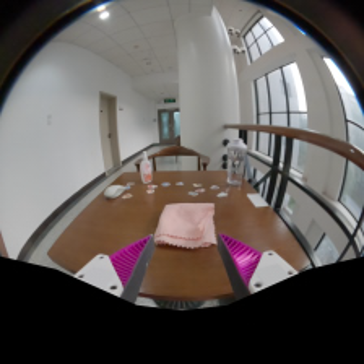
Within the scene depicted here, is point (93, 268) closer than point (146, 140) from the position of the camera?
Yes

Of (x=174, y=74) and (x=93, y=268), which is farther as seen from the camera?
(x=174, y=74)

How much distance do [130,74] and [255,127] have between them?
5024 mm

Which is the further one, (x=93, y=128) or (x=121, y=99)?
(x=121, y=99)

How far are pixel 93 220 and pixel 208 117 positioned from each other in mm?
1593

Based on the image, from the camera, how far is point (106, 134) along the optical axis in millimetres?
3337

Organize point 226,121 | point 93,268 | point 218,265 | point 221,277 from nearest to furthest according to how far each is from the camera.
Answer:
point 93,268, point 221,277, point 218,265, point 226,121

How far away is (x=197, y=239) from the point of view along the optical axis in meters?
0.313

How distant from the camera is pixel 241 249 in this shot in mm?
109

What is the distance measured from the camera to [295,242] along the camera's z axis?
25.7 cm

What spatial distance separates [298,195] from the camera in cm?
238.4

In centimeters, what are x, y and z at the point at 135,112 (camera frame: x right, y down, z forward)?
(-180.5, -265.9, 484.7)

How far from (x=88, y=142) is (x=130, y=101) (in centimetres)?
286.0

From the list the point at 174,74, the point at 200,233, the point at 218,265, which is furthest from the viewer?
the point at 174,74

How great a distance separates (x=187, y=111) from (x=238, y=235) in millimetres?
1715

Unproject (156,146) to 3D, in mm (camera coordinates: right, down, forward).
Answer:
(-1256, -1702, 6807)

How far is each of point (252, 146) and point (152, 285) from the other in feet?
20.842

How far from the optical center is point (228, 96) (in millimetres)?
1469

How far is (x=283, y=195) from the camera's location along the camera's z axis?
22.18 inches

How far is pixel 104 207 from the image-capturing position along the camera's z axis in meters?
0.471

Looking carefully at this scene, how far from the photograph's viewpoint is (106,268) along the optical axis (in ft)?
0.245

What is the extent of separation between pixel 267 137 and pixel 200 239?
19.404 ft

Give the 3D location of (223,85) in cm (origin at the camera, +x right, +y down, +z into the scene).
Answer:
(51.0, -119.5, 141.2)
